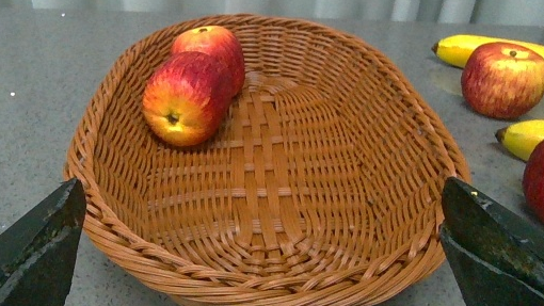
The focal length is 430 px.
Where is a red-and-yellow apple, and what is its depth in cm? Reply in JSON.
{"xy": [214, 41], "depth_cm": 36.6}
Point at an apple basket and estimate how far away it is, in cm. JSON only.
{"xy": [278, 227], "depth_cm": 27.0}
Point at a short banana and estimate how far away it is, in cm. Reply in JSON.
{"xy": [454, 49], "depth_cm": 50.2}
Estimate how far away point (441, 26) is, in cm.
64.3
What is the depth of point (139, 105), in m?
0.349
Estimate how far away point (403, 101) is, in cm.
31.5
